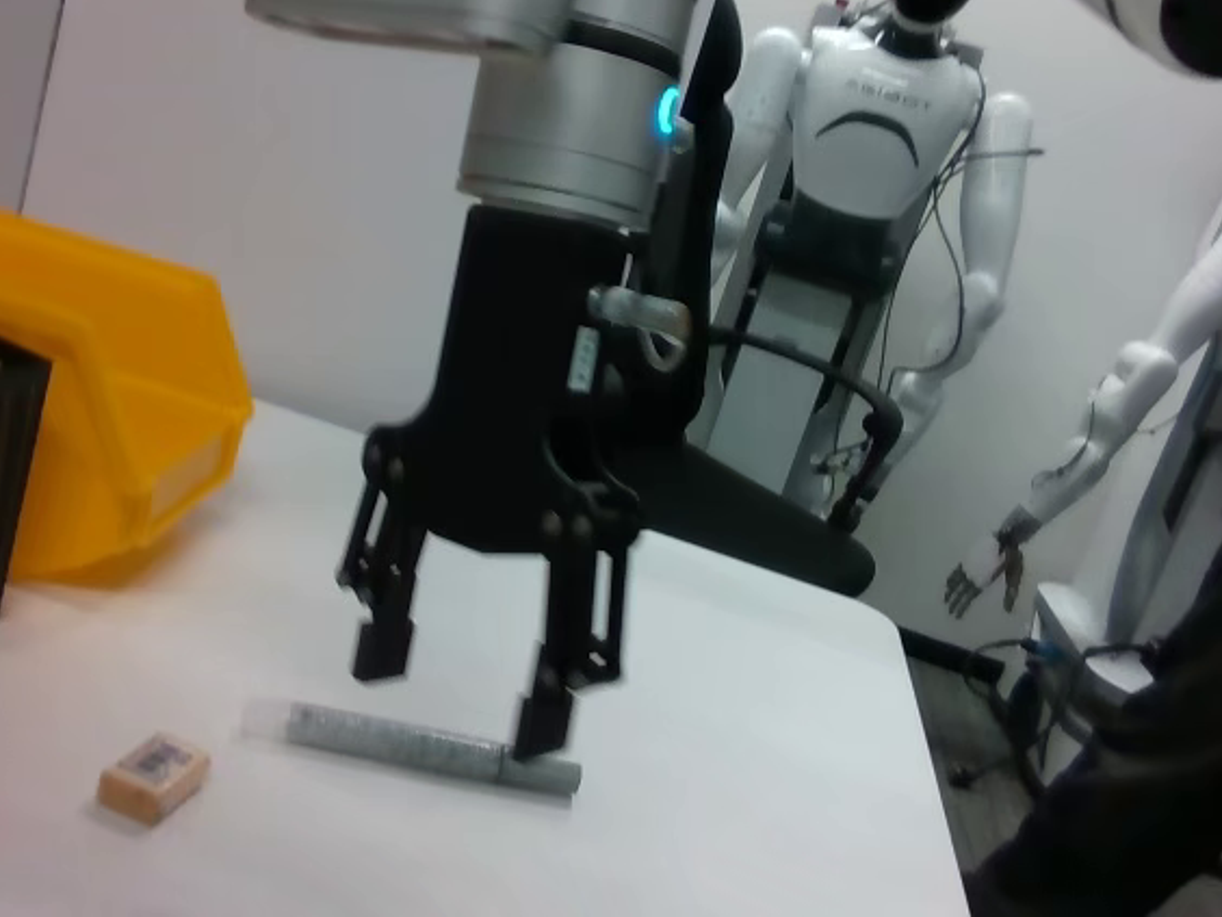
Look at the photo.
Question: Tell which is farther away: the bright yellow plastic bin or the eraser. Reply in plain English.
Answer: Between the bright yellow plastic bin and the eraser, the more distant from the lens is the bright yellow plastic bin.

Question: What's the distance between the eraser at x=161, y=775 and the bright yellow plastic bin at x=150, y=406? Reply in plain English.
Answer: The distance of the eraser at x=161, y=775 from the bright yellow plastic bin at x=150, y=406 is about 26.1 centimeters.

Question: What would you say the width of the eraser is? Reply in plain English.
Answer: Measured across, the eraser comes to 2.3 centimeters.

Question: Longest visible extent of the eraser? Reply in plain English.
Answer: At full length, the eraser measures close to 3.2 centimeters.

